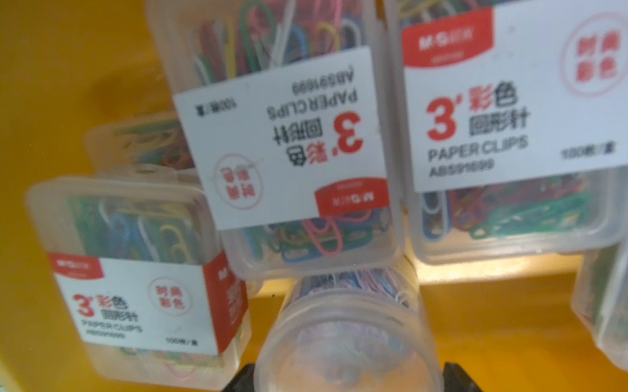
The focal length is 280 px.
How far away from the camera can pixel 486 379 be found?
0.108 m

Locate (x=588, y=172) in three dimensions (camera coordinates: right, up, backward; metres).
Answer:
(0.060, 0.005, -0.054)

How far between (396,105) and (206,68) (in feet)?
0.147

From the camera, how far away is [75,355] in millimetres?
97

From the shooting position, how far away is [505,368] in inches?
4.28

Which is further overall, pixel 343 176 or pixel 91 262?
pixel 91 262

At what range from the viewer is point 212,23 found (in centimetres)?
6.9

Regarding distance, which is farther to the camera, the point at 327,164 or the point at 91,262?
the point at 91,262

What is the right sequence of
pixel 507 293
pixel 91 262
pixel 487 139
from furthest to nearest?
pixel 507 293 → pixel 91 262 → pixel 487 139

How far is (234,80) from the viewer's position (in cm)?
6.5

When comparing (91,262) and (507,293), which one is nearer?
(91,262)

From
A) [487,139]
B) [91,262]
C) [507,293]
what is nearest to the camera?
[487,139]

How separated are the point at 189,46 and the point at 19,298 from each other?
0.274 ft

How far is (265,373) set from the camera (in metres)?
0.079

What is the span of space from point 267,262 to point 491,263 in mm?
95

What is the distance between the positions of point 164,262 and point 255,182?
0.037 m

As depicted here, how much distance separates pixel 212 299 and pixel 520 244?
0.274ft

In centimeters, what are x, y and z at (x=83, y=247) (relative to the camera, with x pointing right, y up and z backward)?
(-6.5, -1.4, -8.7)

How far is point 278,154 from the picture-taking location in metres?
0.066

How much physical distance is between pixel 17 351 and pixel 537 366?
183 mm

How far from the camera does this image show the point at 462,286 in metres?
0.115

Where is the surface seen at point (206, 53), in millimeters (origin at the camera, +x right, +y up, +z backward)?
(-24, 30, -70)

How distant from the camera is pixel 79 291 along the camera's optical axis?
0.090 m
